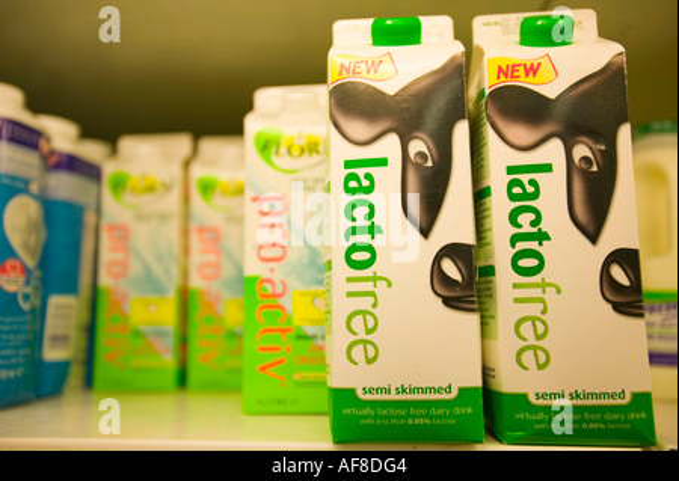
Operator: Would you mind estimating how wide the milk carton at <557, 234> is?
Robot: 8.5 cm
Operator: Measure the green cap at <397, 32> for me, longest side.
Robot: 2.9 cm
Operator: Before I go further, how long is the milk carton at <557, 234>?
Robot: 23.2 cm
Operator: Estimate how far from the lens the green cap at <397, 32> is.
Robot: 40.7 cm
